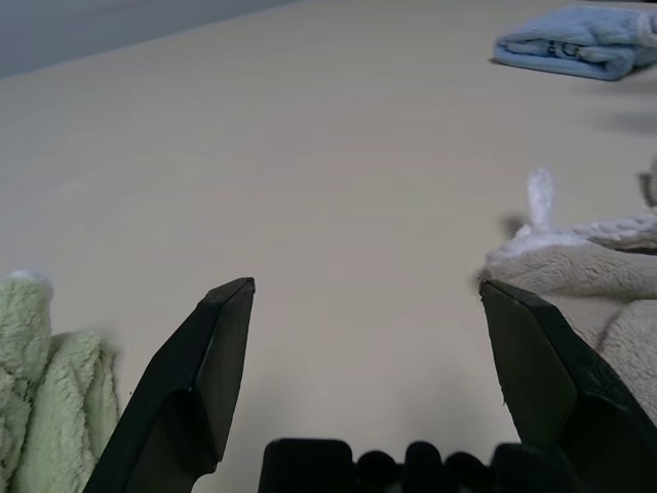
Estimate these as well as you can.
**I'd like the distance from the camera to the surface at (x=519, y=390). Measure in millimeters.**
95 mm

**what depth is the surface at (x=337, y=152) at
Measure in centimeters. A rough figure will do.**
37 cm

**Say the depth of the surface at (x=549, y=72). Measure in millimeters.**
457 mm

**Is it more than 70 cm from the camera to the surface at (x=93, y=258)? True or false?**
false

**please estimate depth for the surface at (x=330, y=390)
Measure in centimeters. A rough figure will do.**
19 cm

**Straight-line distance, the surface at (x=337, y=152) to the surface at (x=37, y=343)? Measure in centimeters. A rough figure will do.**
27 cm

